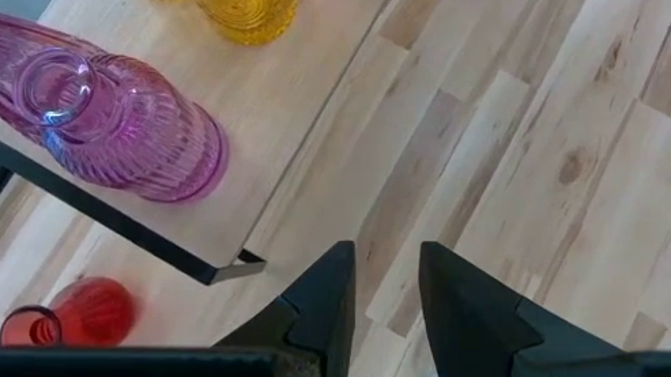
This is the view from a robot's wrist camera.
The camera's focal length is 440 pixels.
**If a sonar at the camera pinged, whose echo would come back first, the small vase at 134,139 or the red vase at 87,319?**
The small vase

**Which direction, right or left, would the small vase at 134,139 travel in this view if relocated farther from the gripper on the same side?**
Left

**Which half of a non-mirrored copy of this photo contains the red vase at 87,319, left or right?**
Left

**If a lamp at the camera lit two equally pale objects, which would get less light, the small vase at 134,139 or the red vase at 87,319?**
The red vase

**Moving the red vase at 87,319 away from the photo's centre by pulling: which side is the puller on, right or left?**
Left

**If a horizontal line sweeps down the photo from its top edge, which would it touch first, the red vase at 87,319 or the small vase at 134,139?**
The small vase

